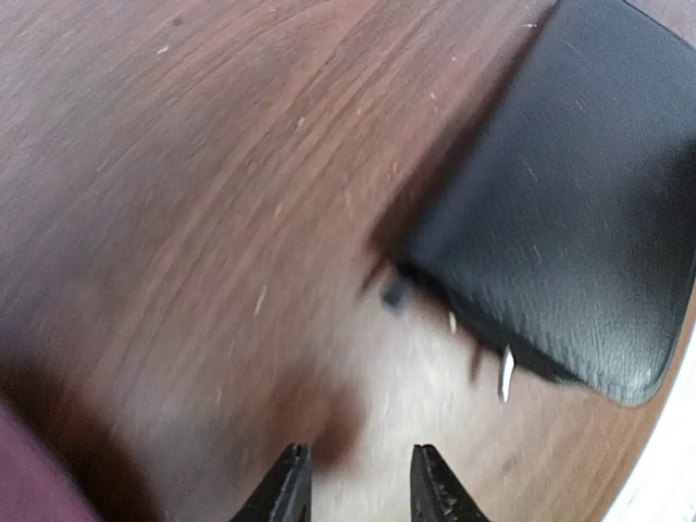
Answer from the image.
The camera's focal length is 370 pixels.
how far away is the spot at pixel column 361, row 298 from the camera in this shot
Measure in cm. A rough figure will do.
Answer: 13 cm
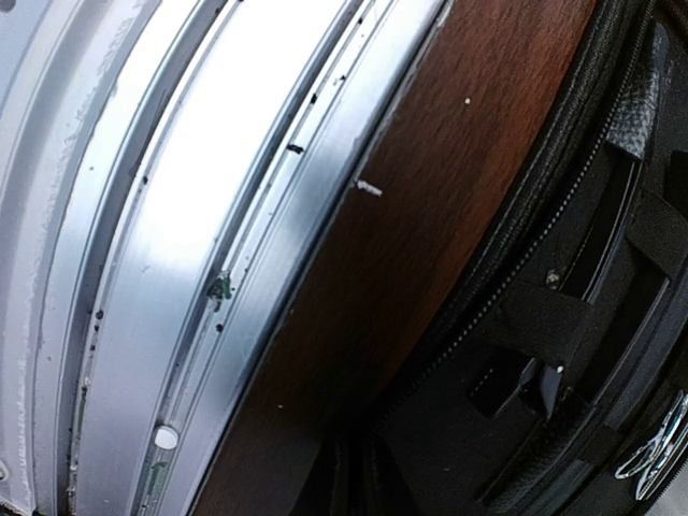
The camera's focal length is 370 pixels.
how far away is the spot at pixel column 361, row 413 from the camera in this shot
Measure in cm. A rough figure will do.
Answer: 9 cm
